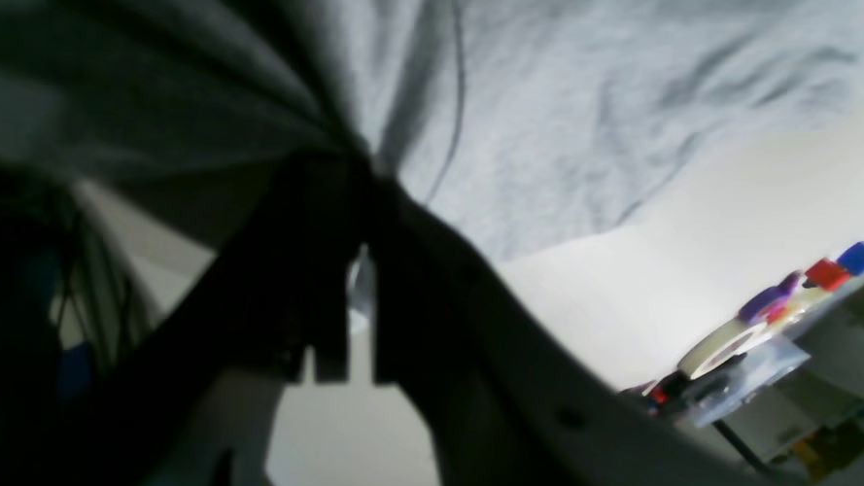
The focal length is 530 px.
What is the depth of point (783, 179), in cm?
37.9
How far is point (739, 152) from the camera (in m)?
0.293
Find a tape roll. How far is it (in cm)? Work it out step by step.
Location: (734, 338)
Edges: (681, 370), (763, 321)
Apparent size = √((763 - 681)² + (370 - 321)²) = 96 px
Actual size ≈ 11.6 cm
Depth = focal length · actual size / apparent size = 530 · 11.6 / 96 = 64.0 cm
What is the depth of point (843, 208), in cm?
53.9
